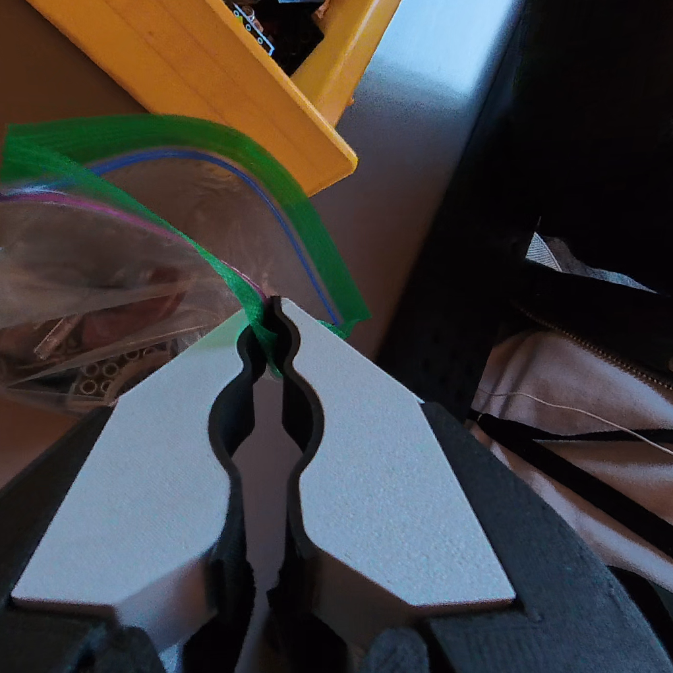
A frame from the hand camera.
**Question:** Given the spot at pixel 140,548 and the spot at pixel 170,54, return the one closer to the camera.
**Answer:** The spot at pixel 140,548.

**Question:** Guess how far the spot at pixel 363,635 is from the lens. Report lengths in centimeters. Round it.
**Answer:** 7 centimetres.

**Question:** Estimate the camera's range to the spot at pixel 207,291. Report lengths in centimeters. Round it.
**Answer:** 14 centimetres.

